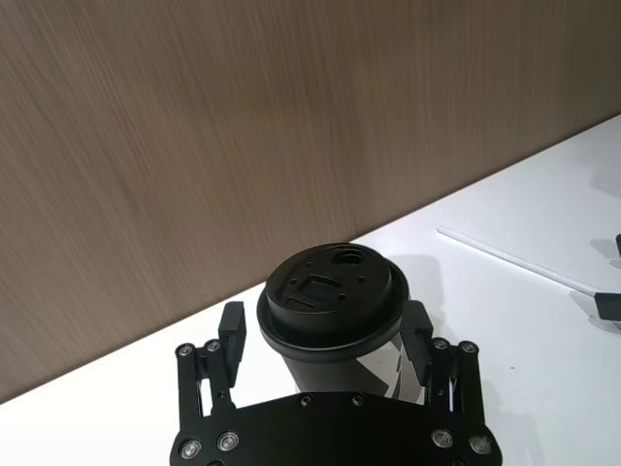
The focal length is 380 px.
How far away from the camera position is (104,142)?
0.301 metres

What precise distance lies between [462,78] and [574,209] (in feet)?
0.627

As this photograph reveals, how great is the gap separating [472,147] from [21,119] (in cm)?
46.6

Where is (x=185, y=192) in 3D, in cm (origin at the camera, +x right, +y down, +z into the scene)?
(-11.2, -3.8, 34.6)

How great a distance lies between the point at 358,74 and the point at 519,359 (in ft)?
0.947

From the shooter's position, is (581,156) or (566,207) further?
(581,156)

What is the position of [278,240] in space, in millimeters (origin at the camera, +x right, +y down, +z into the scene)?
(-33, 6, 409)

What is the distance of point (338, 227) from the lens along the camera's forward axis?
43.9 centimetres

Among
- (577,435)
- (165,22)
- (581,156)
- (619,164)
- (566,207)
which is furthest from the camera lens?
(581,156)

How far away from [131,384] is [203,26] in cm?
30.6

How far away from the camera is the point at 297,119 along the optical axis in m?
0.368

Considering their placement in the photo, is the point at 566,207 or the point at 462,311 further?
the point at 566,207

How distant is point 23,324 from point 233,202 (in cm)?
20.8

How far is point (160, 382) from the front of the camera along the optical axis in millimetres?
325

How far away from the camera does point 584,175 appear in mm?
465

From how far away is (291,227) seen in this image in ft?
1.349

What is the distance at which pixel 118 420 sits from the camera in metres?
0.298

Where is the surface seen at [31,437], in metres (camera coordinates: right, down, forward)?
(-0.221, 0.160, 0.300)

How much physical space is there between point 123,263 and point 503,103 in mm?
474

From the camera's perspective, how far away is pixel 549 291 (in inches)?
12.47

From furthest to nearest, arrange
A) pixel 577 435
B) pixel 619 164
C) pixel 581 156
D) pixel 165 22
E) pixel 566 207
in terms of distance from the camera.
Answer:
pixel 581 156 > pixel 619 164 > pixel 566 207 > pixel 165 22 > pixel 577 435

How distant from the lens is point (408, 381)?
0.264 meters

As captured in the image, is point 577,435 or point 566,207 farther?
point 566,207
